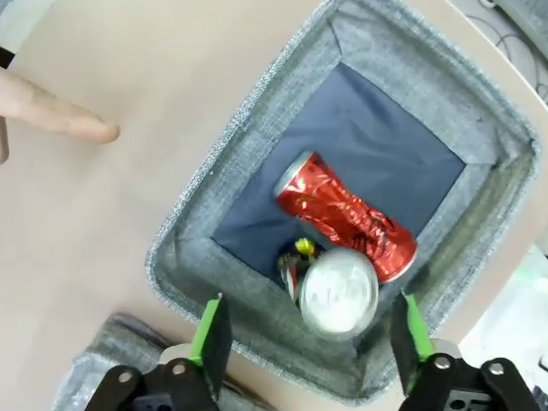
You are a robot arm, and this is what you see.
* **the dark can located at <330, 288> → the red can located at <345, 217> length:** 0.10 m.
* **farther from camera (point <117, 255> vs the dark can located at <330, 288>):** Point <117, 255>.
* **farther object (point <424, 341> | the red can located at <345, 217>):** The red can located at <345, 217>.
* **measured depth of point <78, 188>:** 0.32 m.
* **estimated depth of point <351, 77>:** 0.31 m.
